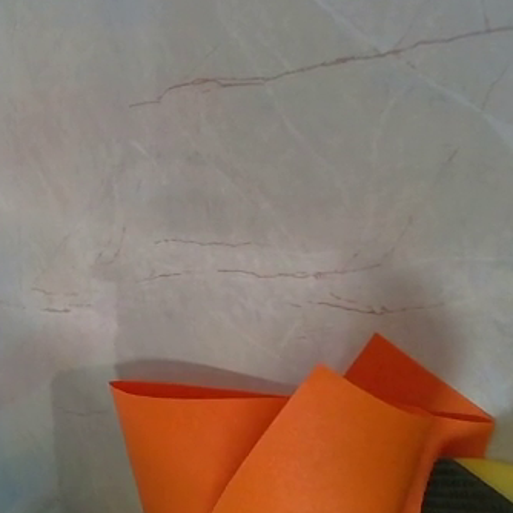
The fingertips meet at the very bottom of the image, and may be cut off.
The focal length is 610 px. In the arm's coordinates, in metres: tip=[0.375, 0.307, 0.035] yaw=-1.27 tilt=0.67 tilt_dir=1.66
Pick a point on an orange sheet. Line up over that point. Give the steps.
Orange sheet: pixel (283, 501)
Going straight down, the gripper lands at: (243, 429)
Offset right in the picture ≈ 0.013 m
Offset up in the picture ≈ -0.002 m
Picture right, in the arm's axes = (cos(yaw), sin(yaw)) = (cos(-1.27), sin(-1.27)) = (0.296, -0.955)
Picture up, in the arm's axes = (-sin(yaw), cos(yaw)) = (0.955, 0.296)
Move = offset right · picture right + offset up · picture up = 0.013 · (0.296, -0.955) + (-0.002) · (0.955, 0.296) = (0.002, -0.013) m
New position = tip + move = (0.375, 0.307) + (0.002, -0.013) = (0.377, 0.294) m
Length of the move = √(0.002² + (-0.013)²) = 0.013 m
Lined up before the move (within 0.02 m)? 0.013 < 0.02, so yes
